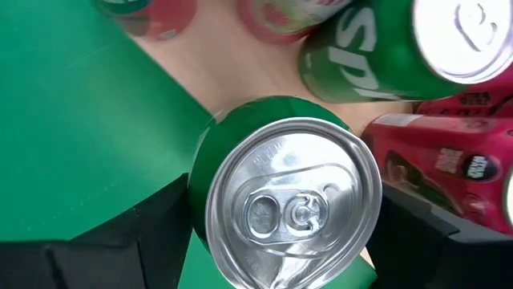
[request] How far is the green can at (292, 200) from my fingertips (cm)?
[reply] Around 3.6cm to the green can at (292, 200).
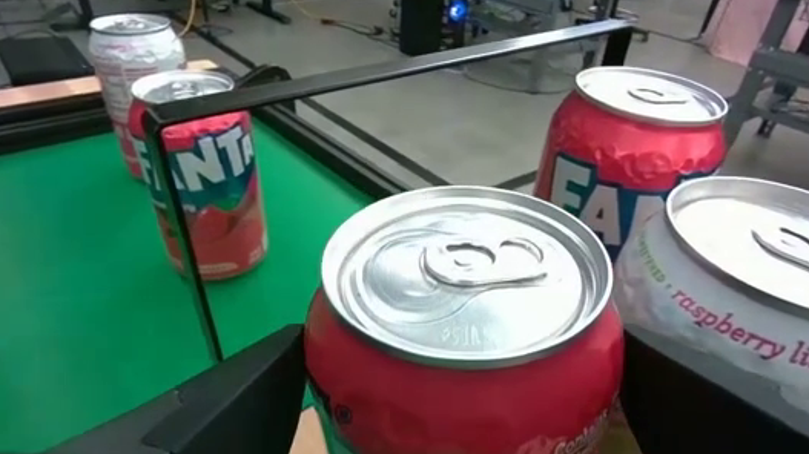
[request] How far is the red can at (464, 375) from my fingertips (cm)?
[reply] Around 3.1cm to the red can at (464, 375).
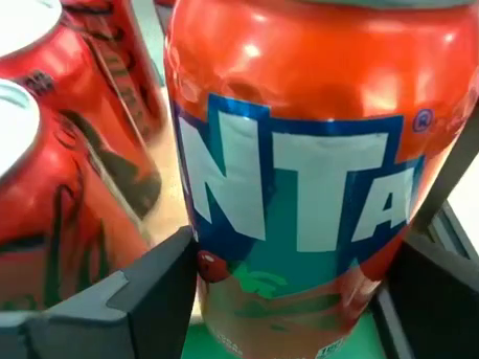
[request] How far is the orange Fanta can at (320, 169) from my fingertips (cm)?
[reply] Around 5.6cm to the orange Fanta can at (320, 169).
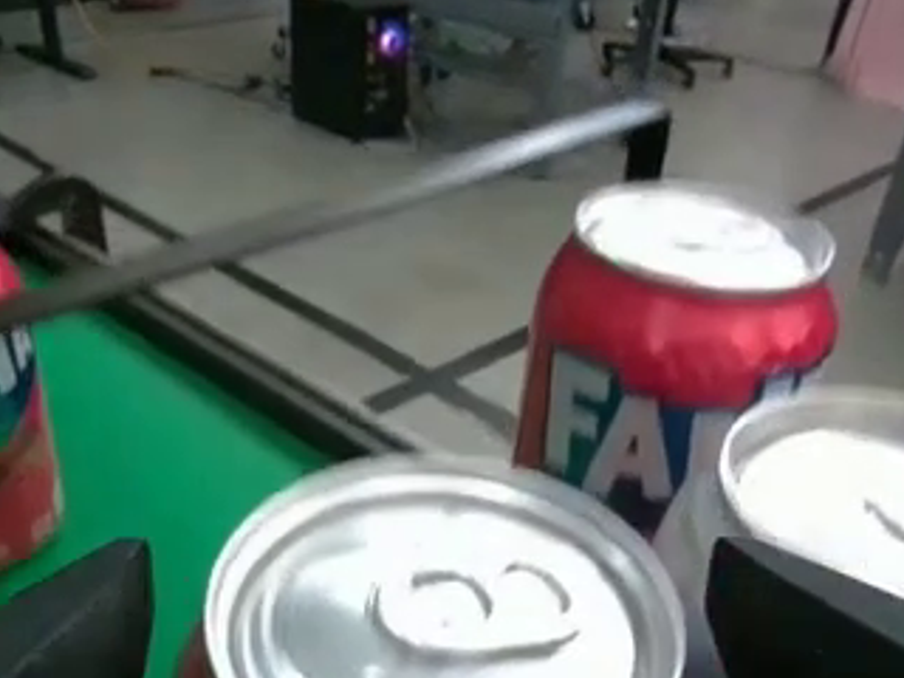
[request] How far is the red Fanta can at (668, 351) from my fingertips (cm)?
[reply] Around 9.3cm to the red Fanta can at (668, 351).
